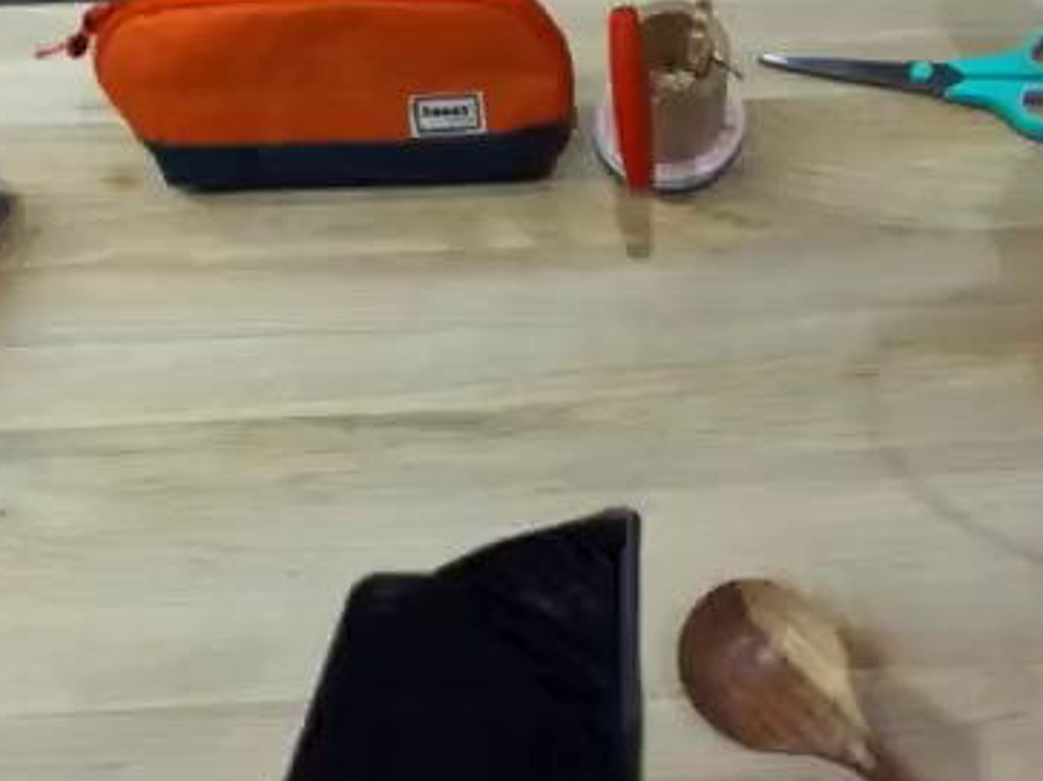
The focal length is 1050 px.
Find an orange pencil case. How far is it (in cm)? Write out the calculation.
Pixel: (392, 81)
Edges: (106, 90), (571, 77)
Apparent size = √((571 − 106)² + (90 − 77)²) = 465 px
True size ≈ 22.8 cm
Distance from the camera = focal length × true size ÷ apparent size = 1050 × 22.8 ÷ 465 = 51.5 cm
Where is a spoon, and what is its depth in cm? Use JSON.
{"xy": [768, 681], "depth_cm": 46.5}
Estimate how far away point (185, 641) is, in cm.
47.6
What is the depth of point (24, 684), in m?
0.468
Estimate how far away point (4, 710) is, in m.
0.464
